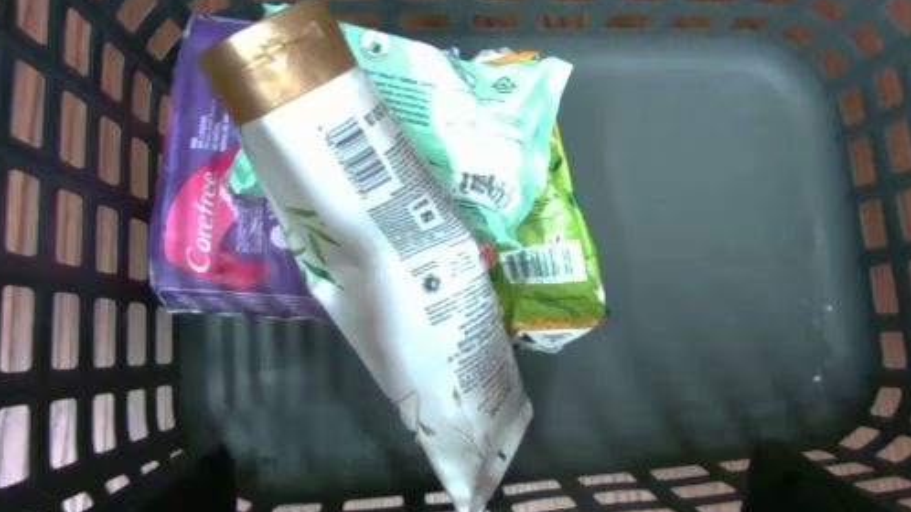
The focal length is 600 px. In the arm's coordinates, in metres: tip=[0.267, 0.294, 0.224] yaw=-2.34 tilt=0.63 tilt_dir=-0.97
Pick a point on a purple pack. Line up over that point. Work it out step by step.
Purple pack: pixel (225, 269)
Going straight down, the gripper lands at: (422, 407)
Offset right in the image ≈ -0.080 m
Offset up in the image ≈ 0.053 m
Image right, in the arm's axes = (cos(yaw), sin(yaw)) = (cos(-2.34), sin(-2.34)) = (-0.696, -0.718)
Image up, in the arm's axes = (-sin(yaw), cos(yaw)) = (0.718, -0.696)
Move = offset right × image right + offset up × image up = -0.080 × (-0.696, -0.718) + 0.053 × (0.718, -0.696) = (0.094, 0.021) m
New position = tip + move = (0.267, 0.294) + (0.094, 0.021) = (0.361, 0.315) m
Distance to move = √(0.094² + 0.021²) = 0.096 m
Lined up to begin with (within 0.02 m)? 0.096 ≥ 0.02, so no
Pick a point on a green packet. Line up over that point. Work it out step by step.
Green packet: pixel (472, 108)
Going straight down, the gripper lands at: (422, 407)
Offset right in the image ≈ 0.016 m
Offset up in the image ≈ 0.117 m
Image right, in the arm's axes = (cos(yaw), sin(yaw)) = (cos(-2.34), sin(-2.34)) = (-0.696, -0.718)
Image up, in the arm's axes = (-sin(yaw), cos(yaw)) = (0.718, -0.696)
Move = offset right × image right + offset up × image up = 0.016 × (-0.696, -0.718) + 0.117 × (0.718, -0.696) = (0.073, -0.093) m
New position = tip + move = (0.267, 0.294) + (0.073, -0.093) = (0.340, 0.201) m
Distance to move = √(0.073² + (-0.093)²) = 0.118 m
Lined up to begin with (within 0.02 m)? 0.118 ≥ 0.02, so no
